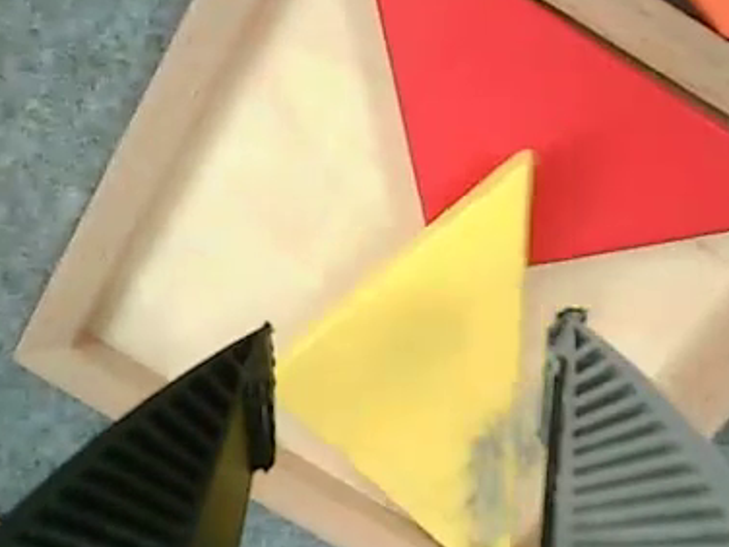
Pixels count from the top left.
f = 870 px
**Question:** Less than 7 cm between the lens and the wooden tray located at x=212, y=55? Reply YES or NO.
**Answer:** NO.

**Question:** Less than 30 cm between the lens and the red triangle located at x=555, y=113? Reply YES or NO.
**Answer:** YES.

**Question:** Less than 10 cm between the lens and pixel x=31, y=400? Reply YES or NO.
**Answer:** NO.

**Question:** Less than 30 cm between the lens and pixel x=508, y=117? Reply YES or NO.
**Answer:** YES.

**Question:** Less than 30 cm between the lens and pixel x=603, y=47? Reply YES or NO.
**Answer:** YES.

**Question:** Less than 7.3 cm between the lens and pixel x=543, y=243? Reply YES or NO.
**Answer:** NO.

